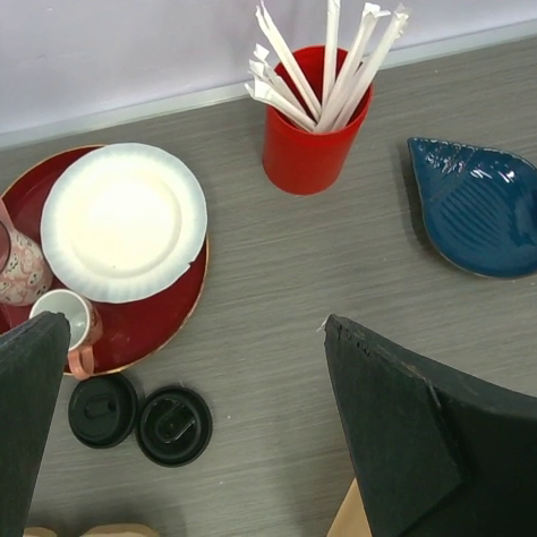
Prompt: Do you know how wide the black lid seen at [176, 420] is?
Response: Side to side, the width of the black lid seen at [176, 420] is about 8 centimetres.

